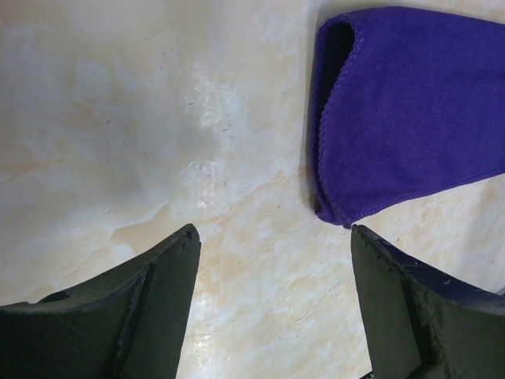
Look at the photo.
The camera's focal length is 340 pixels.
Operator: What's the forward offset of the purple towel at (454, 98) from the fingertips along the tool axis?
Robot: 15.4 centimetres.
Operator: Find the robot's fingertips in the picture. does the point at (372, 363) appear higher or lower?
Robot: Lower.
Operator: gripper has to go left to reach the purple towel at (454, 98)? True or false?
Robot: False.
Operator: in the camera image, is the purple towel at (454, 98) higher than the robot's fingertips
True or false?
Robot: True.
